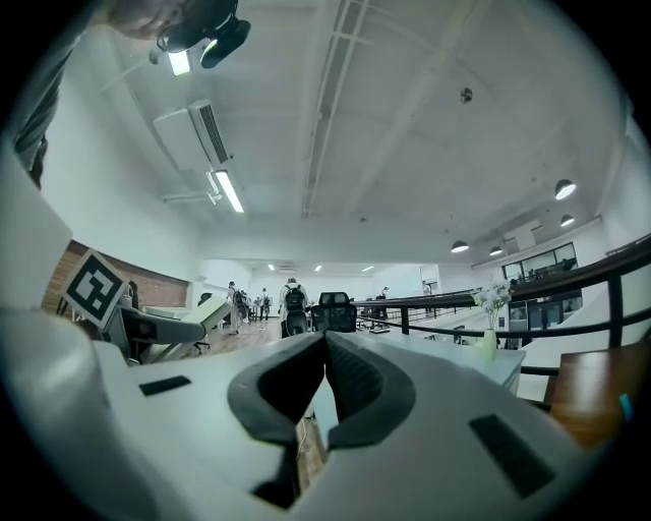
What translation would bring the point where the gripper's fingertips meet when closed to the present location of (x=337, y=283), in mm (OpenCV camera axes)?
(426, 872, 5479)

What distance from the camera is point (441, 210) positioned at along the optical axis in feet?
12.509

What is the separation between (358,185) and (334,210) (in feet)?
3.539

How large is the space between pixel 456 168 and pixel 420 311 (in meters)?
4.426

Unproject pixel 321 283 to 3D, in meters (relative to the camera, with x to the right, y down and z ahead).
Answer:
(-0.142, 0.910, 5.499)

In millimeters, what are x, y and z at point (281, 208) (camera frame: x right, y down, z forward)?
(-1138, -1285, 3721)

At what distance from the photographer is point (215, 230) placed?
3.697 m

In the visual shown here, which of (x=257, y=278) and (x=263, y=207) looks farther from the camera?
(x=257, y=278)

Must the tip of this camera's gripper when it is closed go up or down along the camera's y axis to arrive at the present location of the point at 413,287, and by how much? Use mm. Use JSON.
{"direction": "down", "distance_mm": 981}

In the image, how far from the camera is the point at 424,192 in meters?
3.290

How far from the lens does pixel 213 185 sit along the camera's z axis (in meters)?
1.936

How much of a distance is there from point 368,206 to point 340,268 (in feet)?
7.704

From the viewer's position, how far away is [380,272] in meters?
5.527

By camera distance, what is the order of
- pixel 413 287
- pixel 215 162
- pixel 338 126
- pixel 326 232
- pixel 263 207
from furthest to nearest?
pixel 413 287 > pixel 326 232 > pixel 263 207 > pixel 338 126 > pixel 215 162

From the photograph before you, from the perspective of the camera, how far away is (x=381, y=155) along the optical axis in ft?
7.718

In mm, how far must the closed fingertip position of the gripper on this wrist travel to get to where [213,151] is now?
2358

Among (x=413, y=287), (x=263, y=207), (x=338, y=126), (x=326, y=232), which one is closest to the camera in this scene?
(x=338, y=126)

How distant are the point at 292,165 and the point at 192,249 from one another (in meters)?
3.206

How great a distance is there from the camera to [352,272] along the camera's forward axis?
539.7cm

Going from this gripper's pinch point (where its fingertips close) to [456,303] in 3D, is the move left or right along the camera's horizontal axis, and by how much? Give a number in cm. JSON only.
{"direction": "right", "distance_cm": 79.6}

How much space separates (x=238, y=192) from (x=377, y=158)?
9.837ft

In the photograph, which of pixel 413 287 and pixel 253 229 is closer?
pixel 253 229

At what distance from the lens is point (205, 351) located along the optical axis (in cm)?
215.6

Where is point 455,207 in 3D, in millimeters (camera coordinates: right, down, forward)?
(3817, -1515, 3603)

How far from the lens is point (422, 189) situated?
3.197m

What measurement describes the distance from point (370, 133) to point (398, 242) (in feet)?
10.614

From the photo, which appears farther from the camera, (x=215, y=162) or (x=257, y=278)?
(x=257, y=278)
